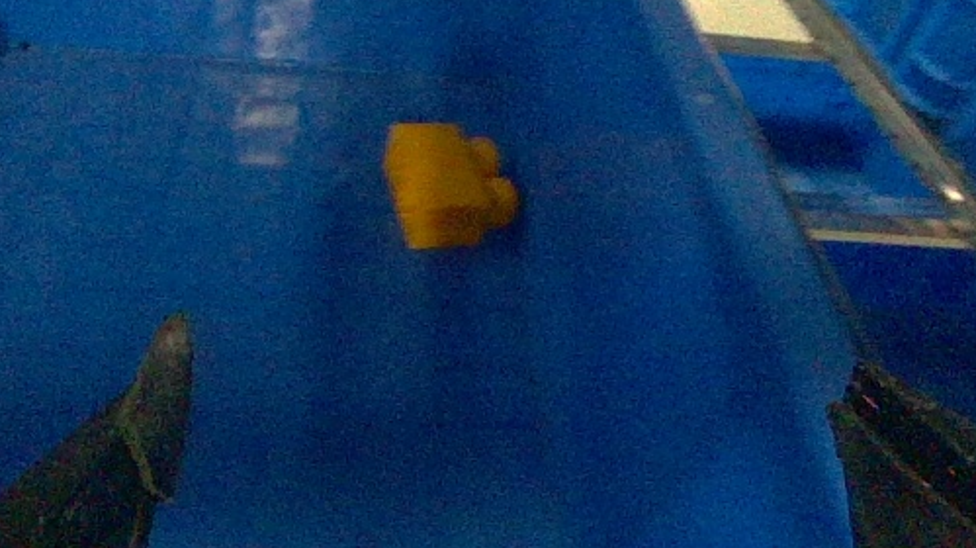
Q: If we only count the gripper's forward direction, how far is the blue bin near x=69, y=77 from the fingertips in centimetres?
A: 37.4 centimetres
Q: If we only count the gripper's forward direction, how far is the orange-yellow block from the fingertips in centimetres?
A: 27.7 centimetres
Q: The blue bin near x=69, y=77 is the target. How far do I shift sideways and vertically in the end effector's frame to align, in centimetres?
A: left: 22.1 centimetres, then down: 9.1 centimetres
